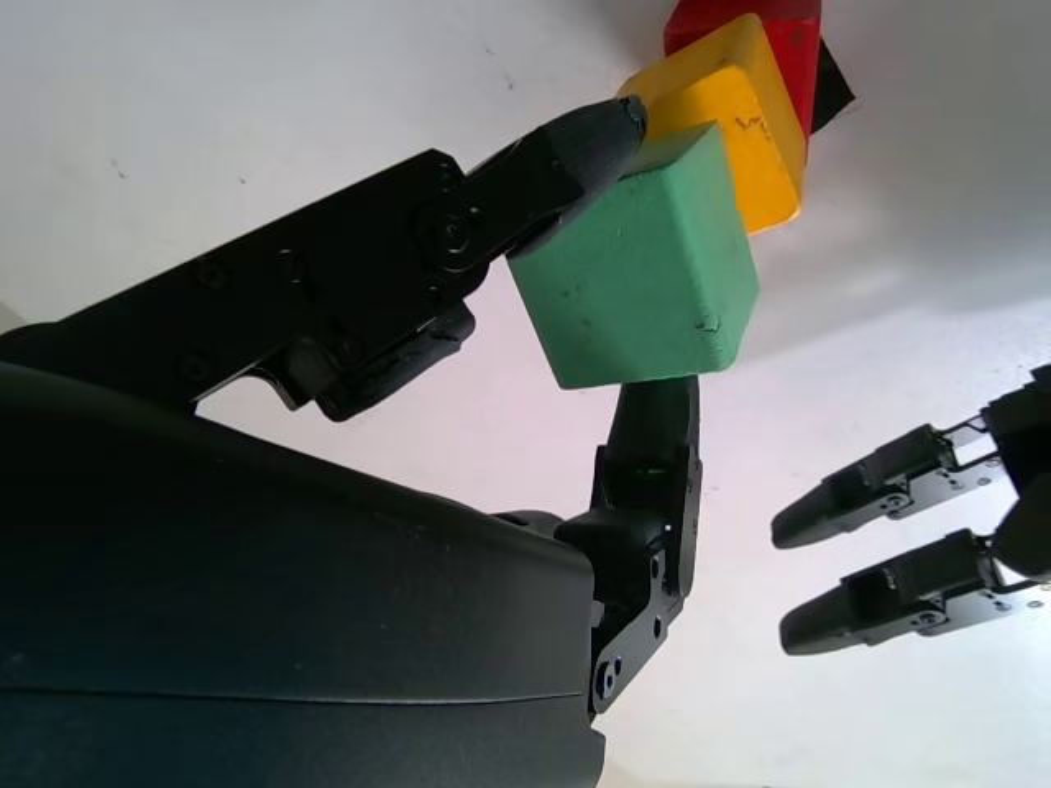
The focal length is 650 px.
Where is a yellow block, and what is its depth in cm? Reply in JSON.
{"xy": [725, 81], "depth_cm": 16.1}
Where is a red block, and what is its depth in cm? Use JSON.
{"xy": [785, 40], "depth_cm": 19.1}
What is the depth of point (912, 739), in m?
0.547
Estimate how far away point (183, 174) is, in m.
0.383
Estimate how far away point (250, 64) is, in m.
0.319
